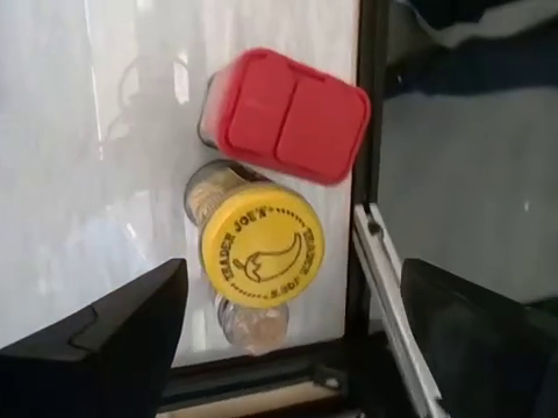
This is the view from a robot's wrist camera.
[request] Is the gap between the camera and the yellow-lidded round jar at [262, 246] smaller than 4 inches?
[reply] no
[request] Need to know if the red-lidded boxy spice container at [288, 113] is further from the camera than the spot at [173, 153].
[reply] no
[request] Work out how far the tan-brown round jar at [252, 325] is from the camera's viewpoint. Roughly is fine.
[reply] Its depth is about 8 inches.
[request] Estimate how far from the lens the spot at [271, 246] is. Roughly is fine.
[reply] It's roughly 6 inches from the lens.
